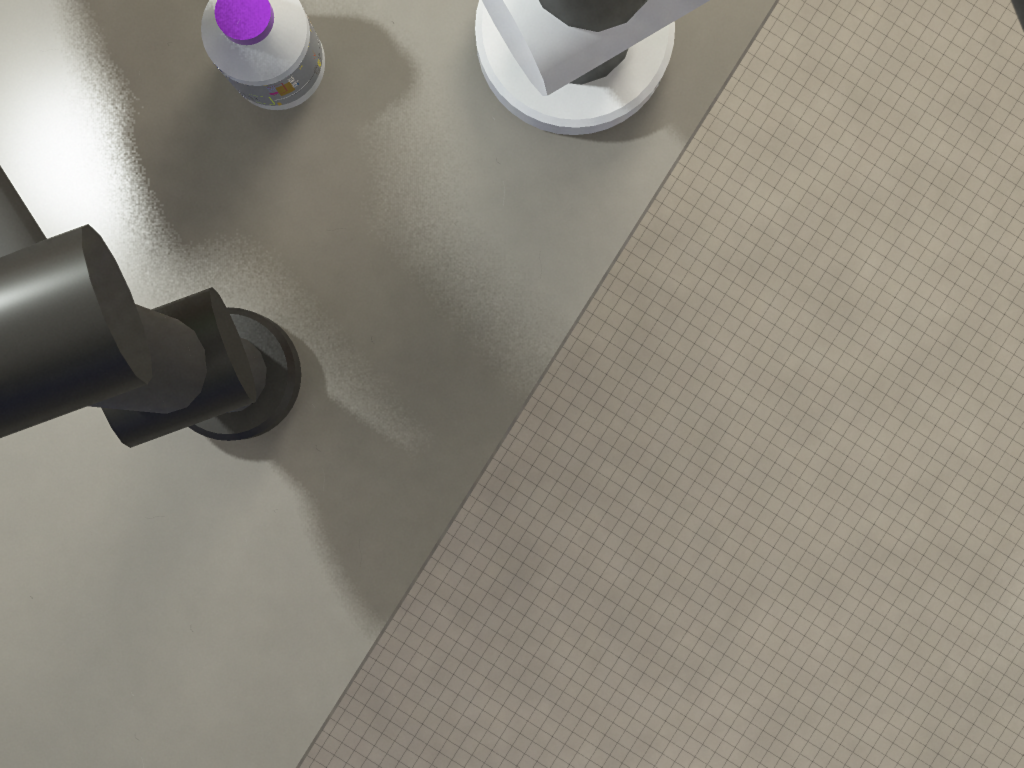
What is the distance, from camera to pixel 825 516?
1698mm

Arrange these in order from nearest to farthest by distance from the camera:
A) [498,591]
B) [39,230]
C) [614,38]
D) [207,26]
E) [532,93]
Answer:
[39,230], [614,38], [207,26], [532,93], [498,591]

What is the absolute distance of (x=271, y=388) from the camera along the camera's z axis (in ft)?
3.166

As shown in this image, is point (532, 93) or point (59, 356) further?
point (532, 93)

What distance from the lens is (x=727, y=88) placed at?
1704 mm

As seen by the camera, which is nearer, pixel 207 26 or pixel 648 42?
pixel 207 26

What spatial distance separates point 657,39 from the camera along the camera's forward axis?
968mm

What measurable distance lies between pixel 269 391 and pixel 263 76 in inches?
7.21

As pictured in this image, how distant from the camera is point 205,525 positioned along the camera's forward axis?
999 mm

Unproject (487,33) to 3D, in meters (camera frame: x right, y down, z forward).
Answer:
(-0.014, -0.207, 0.968)

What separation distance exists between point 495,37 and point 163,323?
0.346 metres

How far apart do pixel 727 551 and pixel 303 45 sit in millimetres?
927

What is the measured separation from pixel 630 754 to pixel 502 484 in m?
0.308

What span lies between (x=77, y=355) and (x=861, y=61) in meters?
1.300

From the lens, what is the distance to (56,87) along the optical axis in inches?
39.47

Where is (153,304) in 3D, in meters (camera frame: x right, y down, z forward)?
(-0.219, -0.048, 1.001)

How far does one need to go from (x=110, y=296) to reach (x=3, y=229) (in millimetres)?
45

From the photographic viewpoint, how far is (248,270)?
1.001m

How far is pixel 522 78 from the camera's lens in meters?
0.968

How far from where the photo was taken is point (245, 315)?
96.6 centimetres

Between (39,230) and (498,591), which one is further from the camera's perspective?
(498,591)

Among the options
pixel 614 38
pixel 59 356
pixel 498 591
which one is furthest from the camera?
pixel 498 591

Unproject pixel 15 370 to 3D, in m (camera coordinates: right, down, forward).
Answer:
(-0.167, -0.005, 0.551)
